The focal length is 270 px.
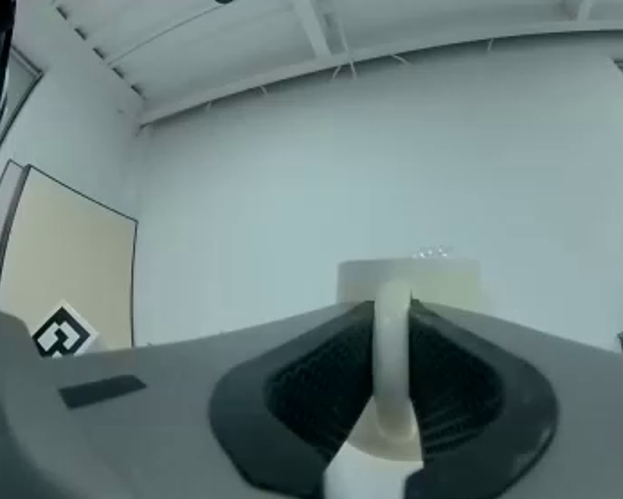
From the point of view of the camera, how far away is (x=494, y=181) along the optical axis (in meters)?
1.102

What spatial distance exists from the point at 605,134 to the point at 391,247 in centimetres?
140.8

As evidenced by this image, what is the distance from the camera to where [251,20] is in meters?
1.398

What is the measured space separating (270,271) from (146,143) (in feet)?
6.164

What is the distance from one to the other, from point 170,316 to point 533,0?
315.5cm

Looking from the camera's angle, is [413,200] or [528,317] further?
[413,200]

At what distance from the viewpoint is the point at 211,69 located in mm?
1797

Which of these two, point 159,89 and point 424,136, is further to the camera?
point 159,89

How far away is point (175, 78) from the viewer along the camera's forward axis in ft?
6.205

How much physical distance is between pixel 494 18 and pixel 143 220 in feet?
9.634

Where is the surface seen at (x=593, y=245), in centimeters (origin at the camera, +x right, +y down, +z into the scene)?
(125.2, 8.4, 84.4)

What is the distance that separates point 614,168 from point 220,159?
2464mm

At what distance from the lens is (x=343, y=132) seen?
1523 millimetres

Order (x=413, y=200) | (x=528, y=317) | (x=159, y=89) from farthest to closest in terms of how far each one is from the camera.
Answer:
(x=159, y=89) → (x=413, y=200) → (x=528, y=317)

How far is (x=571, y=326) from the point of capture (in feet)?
2.805

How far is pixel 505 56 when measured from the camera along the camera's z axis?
1167 mm

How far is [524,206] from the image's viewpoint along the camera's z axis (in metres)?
1.021

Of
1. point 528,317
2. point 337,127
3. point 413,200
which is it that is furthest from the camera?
point 337,127

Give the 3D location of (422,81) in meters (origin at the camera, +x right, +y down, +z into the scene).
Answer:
(0.665, -1.042, 1.383)

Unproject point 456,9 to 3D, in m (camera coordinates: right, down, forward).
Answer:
(0.867, -1.524, 1.120)

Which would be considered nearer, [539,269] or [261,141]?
[539,269]

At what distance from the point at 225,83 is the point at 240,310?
158.2 cm

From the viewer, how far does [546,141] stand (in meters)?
1.000
